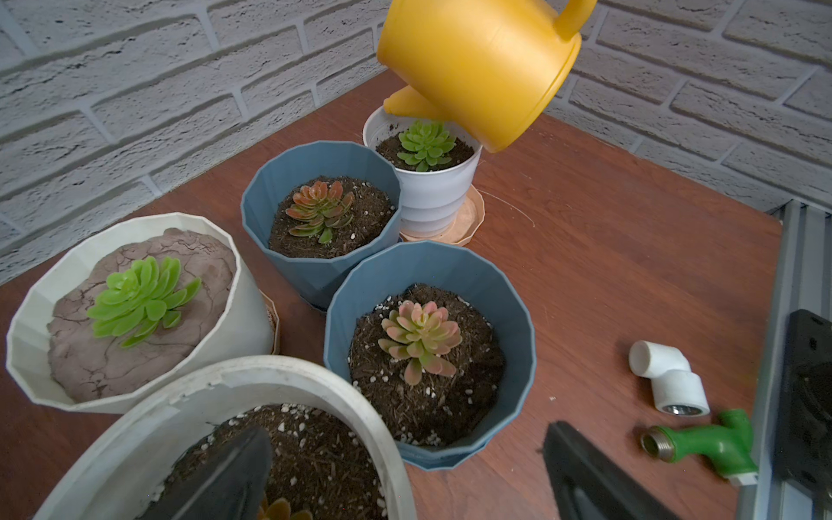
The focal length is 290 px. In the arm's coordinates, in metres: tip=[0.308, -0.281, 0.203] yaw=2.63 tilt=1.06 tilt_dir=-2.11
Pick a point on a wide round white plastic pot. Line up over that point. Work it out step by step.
Wide round white plastic pot: pixel (241, 334)
Where the gripper would land: (405, 448)
Gap right in the image ≈ -0.119 m
Gap up in the image ≈ 0.071 m
Image right, in the arm's axes = (cos(yaw), sin(yaw)) = (cos(2.63), sin(2.63)) = (-0.872, 0.490)
Image up, in the arm's axes = (-sin(yaw), cos(yaw)) = (-0.490, -0.872)
Move = gap right · image right + gap up · image up = -0.119 · (-0.872, 0.490) + 0.071 · (-0.490, -0.872) = (0.069, -0.120) m
Goal = tip + move = (0.308, -0.281) + (0.069, -0.120) = (0.377, -0.401) m
Length of the move = √(0.069² + (-0.120)²) = 0.138 m
Already lined up (within 0.02 m)? 0.138 ≥ 0.02, so no
